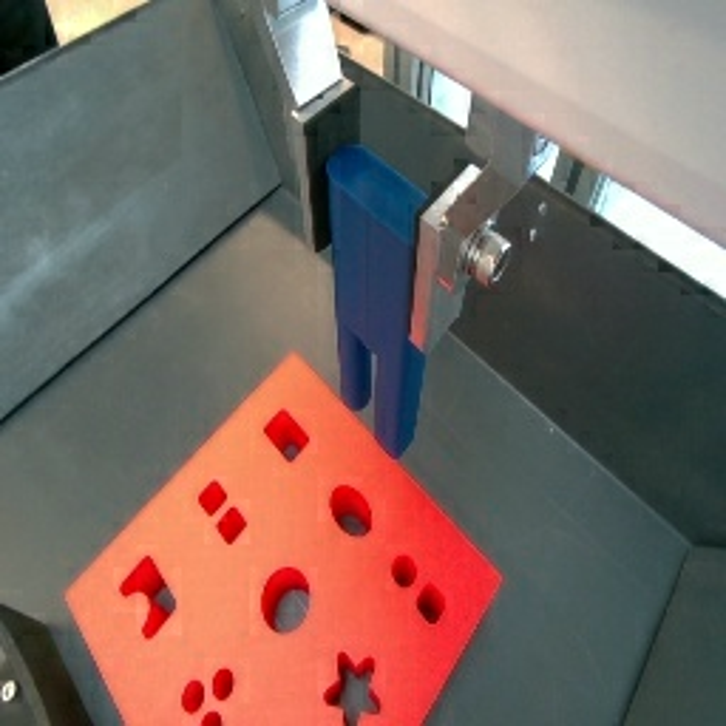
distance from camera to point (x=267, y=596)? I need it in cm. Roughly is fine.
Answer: Roughly 34 cm from the viewpoint.
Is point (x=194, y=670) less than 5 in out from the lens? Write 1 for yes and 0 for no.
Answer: 0
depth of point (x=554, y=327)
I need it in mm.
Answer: The camera is 387 mm from point (x=554, y=327).
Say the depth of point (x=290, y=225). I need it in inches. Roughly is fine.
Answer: The camera is 22 in from point (x=290, y=225).
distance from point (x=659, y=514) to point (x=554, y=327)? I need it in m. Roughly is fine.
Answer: 0.16 m or so.
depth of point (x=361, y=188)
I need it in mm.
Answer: I'd say 134 mm.
